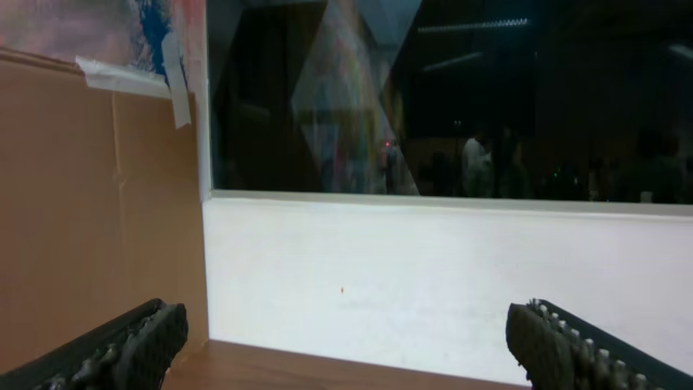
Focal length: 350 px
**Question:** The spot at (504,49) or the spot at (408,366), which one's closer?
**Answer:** The spot at (504,49)

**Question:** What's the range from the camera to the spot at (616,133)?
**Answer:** ~65.4 centimeters

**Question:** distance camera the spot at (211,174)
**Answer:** ~86.6 centimeters

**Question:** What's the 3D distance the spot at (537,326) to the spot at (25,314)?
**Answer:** ~66.9 centimeters

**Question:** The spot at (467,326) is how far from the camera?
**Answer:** ~74.6 centimeters

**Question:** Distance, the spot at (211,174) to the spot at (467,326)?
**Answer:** ~68.7 centimeters

